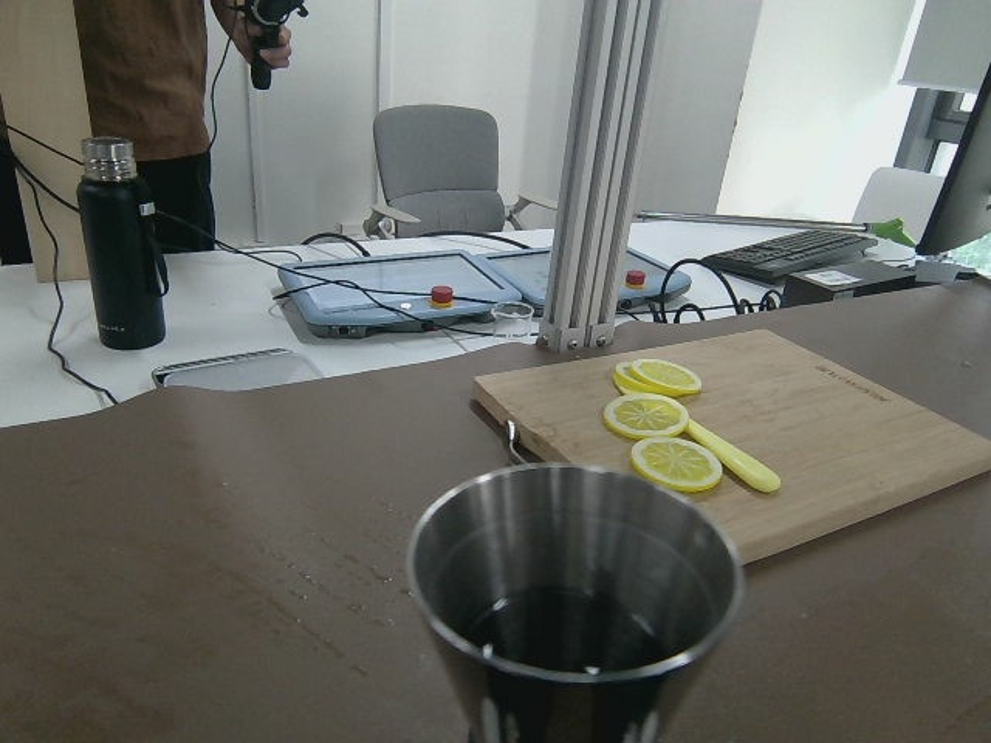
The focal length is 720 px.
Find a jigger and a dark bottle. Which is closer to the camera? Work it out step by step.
Jigger: at (576, 587), depth ≈ 25.1 cm
Dark bottle: at (129, 279), depth ≈ 78.9 cm
Comparison: 25.1 < 78.9
Closer to the camera: jigger
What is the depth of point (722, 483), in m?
0.46
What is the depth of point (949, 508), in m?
0.48
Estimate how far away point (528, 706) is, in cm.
18.8
